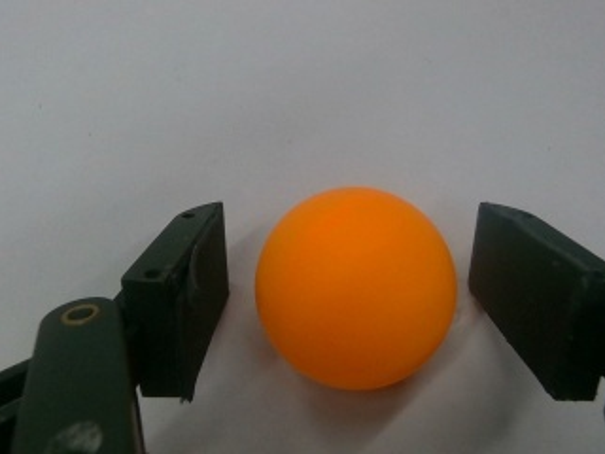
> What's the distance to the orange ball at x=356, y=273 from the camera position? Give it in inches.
That's 3 inches.
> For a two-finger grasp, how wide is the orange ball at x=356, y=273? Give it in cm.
Around 4 centimeters, I'd say.
